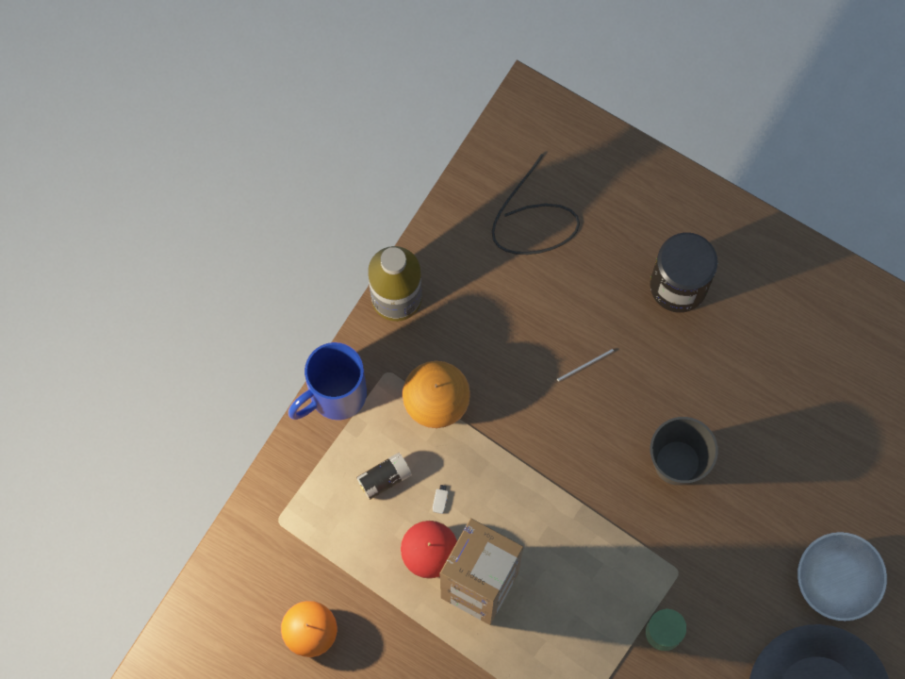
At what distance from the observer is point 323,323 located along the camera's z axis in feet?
10.82

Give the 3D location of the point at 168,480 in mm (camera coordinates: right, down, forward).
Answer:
(-437, 217, 3233)

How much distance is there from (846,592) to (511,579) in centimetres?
42.1

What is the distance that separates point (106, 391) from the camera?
327.0cm

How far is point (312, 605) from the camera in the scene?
2525 millimetres

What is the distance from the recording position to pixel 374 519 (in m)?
2.60

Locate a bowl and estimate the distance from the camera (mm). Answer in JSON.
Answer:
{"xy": [842, 576], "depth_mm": 2583}

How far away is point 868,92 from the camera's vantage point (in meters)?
3.40

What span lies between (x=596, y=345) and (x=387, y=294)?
28.7 cm

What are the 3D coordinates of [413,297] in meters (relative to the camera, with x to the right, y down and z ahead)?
(-0.048, -0.052, 2.602)

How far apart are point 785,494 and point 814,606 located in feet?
0.48

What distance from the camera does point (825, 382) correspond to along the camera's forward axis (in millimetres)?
2652

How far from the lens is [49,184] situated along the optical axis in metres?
3.36

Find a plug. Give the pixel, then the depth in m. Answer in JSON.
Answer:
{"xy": [440, 500], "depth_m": 2.603}

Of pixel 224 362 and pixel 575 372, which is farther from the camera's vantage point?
pixel 224 362

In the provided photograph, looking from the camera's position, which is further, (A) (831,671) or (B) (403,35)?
(B) (403,35)

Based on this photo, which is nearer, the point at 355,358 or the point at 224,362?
the point at 355,358

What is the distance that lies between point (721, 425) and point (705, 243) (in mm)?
233

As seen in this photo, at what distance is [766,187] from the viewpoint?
11.020ft
